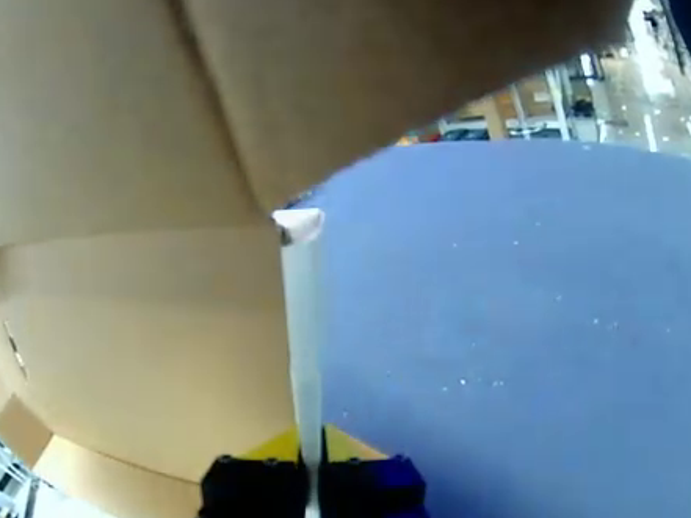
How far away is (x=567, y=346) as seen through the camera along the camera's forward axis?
18.0 centimetres

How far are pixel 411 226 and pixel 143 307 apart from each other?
334 millimetres

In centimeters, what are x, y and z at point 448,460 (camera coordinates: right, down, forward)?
(6.4, 11.5, 15.9)

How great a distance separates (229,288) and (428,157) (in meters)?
0.542

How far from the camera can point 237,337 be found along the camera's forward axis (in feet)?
0.345

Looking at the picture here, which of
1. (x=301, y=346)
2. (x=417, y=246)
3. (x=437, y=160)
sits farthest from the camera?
(x=437, y=160)

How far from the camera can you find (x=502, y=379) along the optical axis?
18.7 centimetres

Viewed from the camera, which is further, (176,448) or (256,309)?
(176,448)

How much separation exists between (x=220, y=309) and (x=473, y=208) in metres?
0.335

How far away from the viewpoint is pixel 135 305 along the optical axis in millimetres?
102

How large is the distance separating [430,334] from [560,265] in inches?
5.13

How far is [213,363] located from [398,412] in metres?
0.142

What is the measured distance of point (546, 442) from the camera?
0.457ft

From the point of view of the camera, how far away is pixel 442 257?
1.045 feet

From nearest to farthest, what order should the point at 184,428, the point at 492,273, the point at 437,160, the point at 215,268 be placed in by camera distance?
1. the point at 215,268
2. the point at 184,428
3. the point at 492,273
4. the point at 437,160

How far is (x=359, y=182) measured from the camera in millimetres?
614

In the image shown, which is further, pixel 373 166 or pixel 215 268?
pixel 373 166

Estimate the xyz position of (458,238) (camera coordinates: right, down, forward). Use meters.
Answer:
(0.119, -0.023, 0.333)

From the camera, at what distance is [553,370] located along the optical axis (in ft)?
0.566

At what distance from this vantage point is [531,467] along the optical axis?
0.132 m

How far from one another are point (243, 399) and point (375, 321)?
18.5 cm

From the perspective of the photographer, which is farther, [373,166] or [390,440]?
[373,166]

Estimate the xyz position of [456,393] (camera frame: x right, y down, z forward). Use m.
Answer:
(0.075, 0.086, 0.195)
